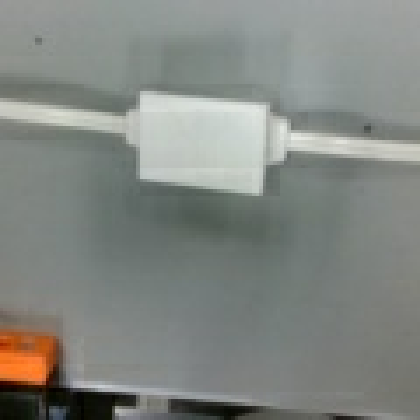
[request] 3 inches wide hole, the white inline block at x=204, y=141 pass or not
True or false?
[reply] true
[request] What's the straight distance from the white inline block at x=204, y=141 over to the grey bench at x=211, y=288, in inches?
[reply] 2.9 inches
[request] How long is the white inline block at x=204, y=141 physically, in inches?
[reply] 1.7 inches
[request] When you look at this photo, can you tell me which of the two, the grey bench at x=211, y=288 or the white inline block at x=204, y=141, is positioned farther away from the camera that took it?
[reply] the grey bench
